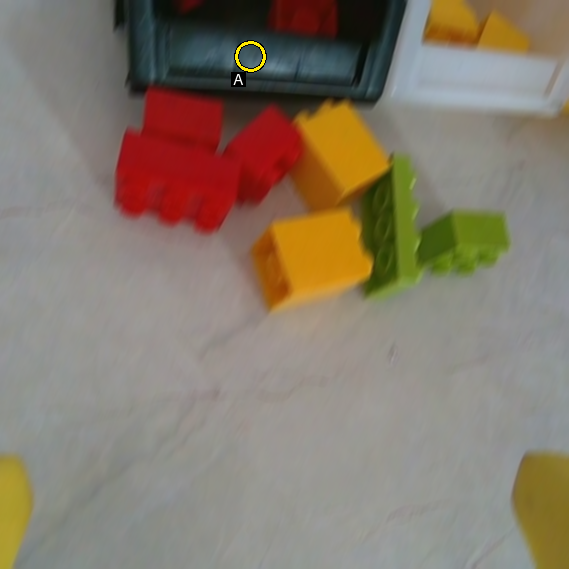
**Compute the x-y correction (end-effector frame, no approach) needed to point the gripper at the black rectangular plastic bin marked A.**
0.3 inches left; 2.9 inches up

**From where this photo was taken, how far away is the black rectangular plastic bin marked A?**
about 8.3 inches

